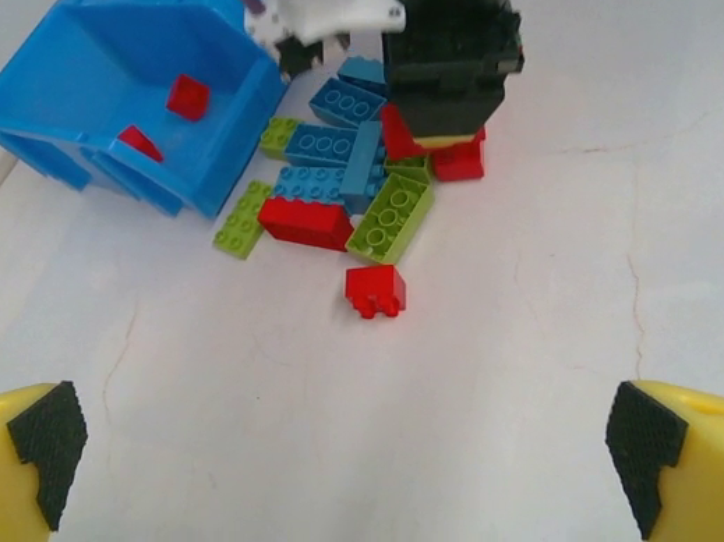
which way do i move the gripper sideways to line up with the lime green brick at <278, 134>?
left
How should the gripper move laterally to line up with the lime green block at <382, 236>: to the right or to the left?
right
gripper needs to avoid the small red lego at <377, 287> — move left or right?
left
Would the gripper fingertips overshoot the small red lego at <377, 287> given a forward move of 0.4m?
yep
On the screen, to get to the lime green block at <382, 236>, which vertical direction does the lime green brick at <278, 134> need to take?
down
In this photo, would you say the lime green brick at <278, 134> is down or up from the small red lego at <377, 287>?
up
